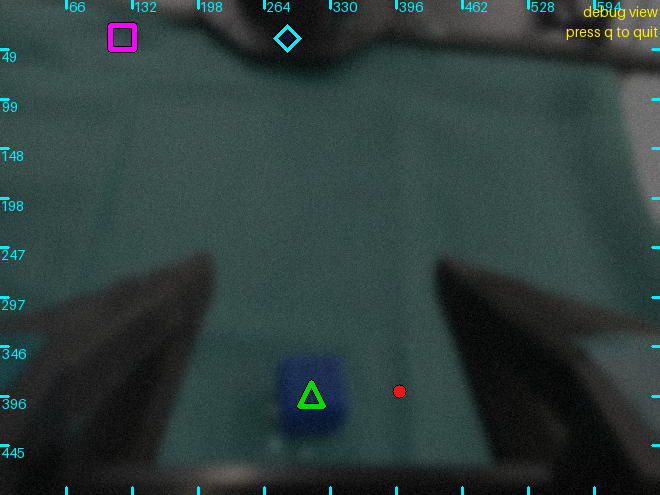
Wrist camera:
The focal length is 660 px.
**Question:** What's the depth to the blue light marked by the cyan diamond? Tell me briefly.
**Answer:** 24.8 in, roughly.

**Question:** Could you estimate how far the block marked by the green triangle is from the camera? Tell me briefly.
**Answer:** The depth is 15.5 in.

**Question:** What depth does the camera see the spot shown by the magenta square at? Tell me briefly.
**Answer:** Approximately 25.0 in.

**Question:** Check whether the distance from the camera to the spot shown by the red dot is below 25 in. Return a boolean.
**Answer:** true

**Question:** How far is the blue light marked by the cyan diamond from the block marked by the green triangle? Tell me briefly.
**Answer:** It's about 14.7 in.

